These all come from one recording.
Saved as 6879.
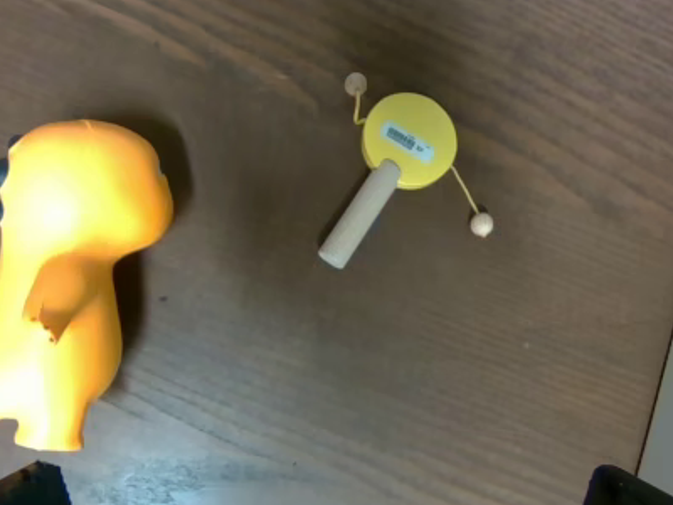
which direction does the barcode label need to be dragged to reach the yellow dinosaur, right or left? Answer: Left
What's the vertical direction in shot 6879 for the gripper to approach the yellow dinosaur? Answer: Up
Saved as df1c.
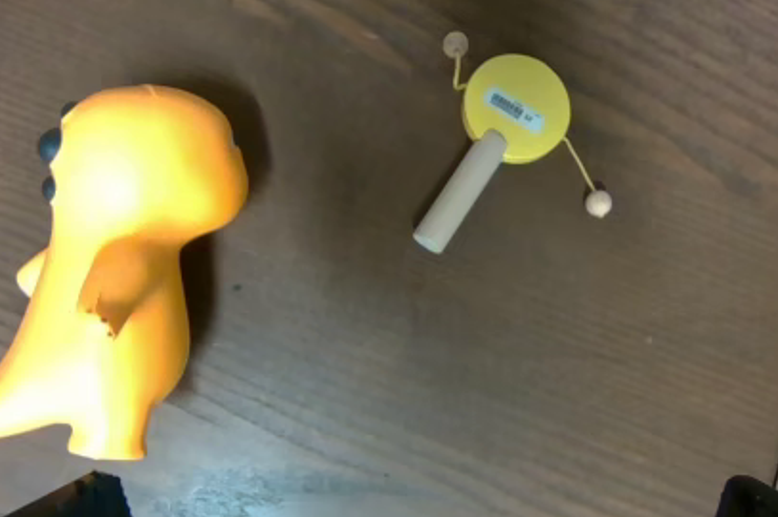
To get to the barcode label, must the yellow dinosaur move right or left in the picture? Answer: Right
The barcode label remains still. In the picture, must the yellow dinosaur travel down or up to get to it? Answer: Up
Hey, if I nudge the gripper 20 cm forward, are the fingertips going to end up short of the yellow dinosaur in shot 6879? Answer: Nope
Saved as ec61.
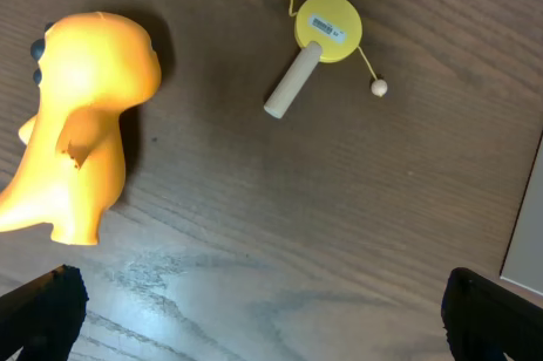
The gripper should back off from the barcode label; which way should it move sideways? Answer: Left
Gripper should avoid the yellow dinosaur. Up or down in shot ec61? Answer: Down
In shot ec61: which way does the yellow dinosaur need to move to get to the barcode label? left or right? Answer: Right
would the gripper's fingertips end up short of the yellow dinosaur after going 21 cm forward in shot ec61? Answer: Nope
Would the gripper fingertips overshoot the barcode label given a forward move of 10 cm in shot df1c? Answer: Nope
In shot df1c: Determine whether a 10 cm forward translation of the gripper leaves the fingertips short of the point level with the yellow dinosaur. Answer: Yep
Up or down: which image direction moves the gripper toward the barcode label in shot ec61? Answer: Up
